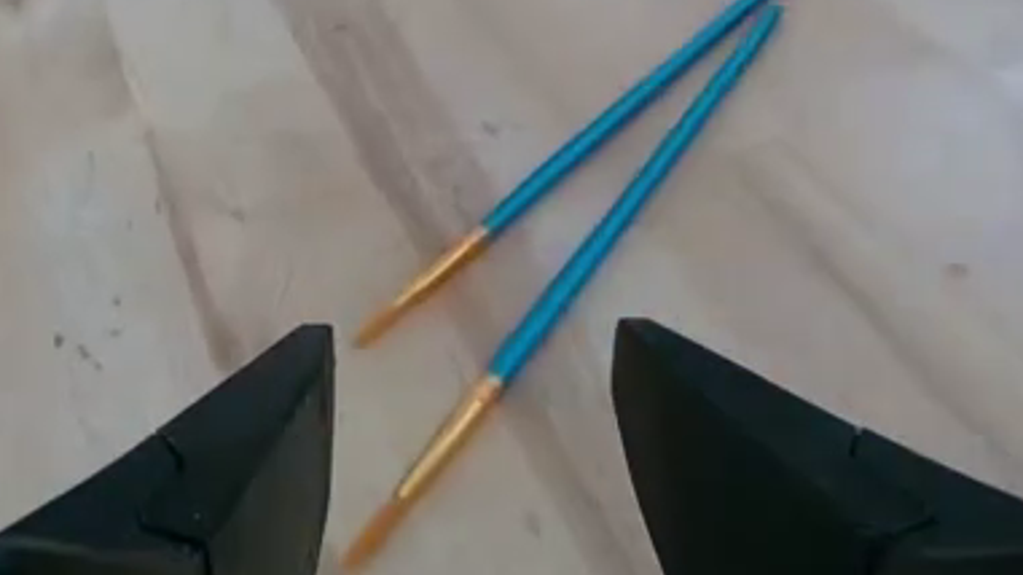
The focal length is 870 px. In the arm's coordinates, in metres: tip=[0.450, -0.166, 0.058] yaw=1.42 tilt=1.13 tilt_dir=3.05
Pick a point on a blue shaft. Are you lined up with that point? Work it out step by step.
Blue shaft: pixel (581, 267)
Going straight down, the gripper lands at: (484, 529)
Gap right in the picture ≈ 0.023 m
Gap up in the picture ≈ 0.052 m
Picture right, in the arm's axes = (cos(yaw), sin(yaw)) = (cos(1.42), sin(1.42)) = (0.150, 0.989)
Picture up, in the arm's axes = (-sin(yaw), cos(yaw)) = (-0.989, 0.150)
Move = gap right × picture right + gap up × picture up = 0.023 × (0.150, 0.989) + 0.052 × (-0.989, 0.150) = (-0.048, 0.031) m
Goal = tip + move = (0.450, -0.166) + (-0.048, 0.031) = (0.402, -0.135) m
Length of the move = √((-0.048)² + 0.031²) = 0.057 m
Lined up (within 0.02 m)? 0.057 ≥ 0.02, so no
